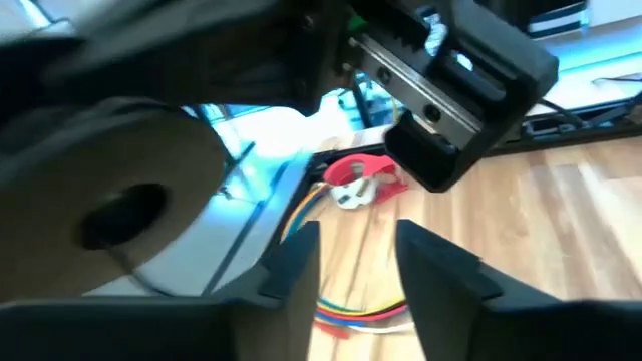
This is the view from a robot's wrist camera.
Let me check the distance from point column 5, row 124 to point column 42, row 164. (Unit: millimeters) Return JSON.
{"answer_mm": 28}
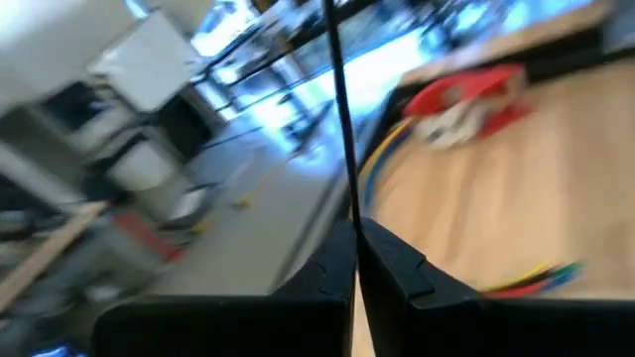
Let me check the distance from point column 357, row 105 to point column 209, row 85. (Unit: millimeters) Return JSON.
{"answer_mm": 2191}
